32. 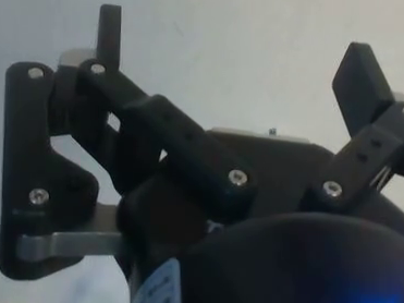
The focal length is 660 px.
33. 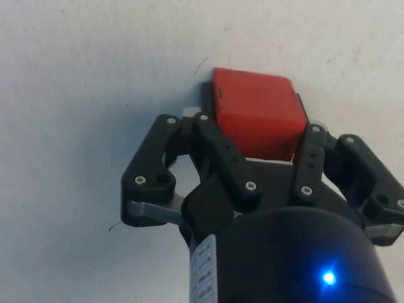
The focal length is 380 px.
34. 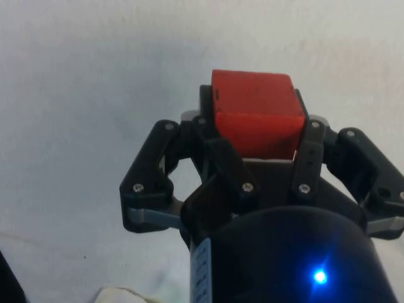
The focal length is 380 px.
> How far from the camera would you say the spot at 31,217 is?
54.0 cm
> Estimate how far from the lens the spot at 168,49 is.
38.5 cm
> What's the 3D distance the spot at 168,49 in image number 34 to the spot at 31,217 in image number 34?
32.1 cm
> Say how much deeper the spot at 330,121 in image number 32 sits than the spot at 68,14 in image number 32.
7.2 cm
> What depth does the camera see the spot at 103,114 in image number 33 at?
26.2 cm
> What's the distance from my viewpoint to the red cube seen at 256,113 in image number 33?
20.1 cm
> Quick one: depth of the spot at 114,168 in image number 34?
48.7 cm
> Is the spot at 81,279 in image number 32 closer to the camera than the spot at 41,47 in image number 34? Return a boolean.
false
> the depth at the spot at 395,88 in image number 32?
46.1 cm
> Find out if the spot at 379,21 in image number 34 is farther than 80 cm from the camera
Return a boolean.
false
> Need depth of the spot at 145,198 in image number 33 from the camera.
15.6 cm
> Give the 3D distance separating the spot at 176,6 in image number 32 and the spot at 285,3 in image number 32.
6.7 cm
